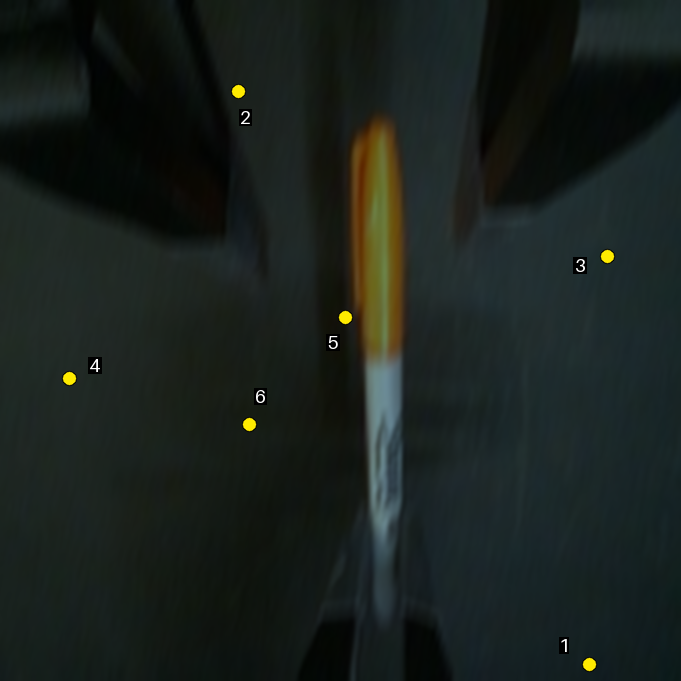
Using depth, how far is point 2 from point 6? Around 3.9 inches.
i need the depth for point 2 Estimated at 8.0 inches.
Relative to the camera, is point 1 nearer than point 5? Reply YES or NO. NO
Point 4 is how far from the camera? It's roughly 9.4 inches from the lens.
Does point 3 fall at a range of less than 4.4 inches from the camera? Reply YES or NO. NO
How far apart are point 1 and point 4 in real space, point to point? My estimate is 10.1 inches.
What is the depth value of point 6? Its depth is about 9.3 inches.
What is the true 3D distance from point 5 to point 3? Roughly 4.0 inches.
